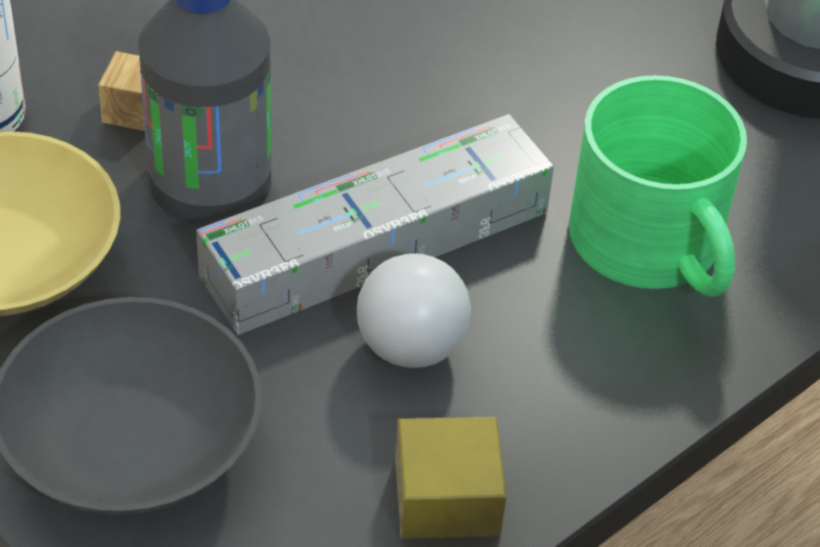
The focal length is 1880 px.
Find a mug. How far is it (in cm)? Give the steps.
Pixel: (654, 215)
Opposite edges: (646, 287), (673, 78)
Size in the image = sqrt((673 - 646)^2 + (287 - 78)^2) = 211 px
True size: about 11.1 cm
Distance = focal length * true size / size in the image = 1880 * 11.1 / 211 = 98.9 cm
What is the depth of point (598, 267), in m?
0.998
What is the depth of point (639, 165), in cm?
103.8
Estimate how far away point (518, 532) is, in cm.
88.8
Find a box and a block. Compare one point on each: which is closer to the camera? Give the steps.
Box: at (371, 221), depth: about 96.5 cm
Block: at (449, 477), depth: about 86.6 cm
Depths: 86.6 < 96.5
Answer: block
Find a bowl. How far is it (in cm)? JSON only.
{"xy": [127, 405], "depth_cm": 92.1}
